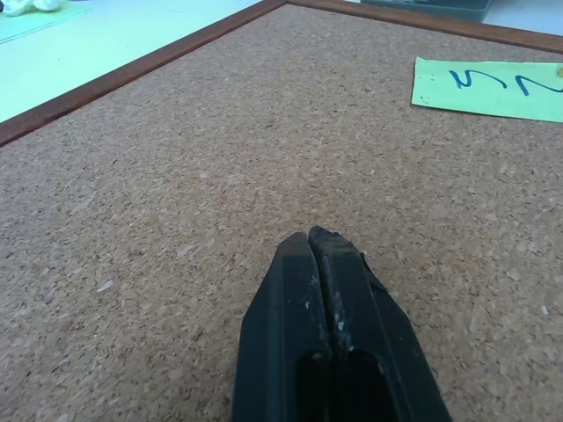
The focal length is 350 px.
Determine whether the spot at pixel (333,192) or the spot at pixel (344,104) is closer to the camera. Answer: the spot at pixel (333,192)
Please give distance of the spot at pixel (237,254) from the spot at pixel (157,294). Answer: 27 mm
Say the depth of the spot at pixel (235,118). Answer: 159 mm
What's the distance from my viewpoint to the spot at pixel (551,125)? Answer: 140 mm
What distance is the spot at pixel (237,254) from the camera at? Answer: 109 mm
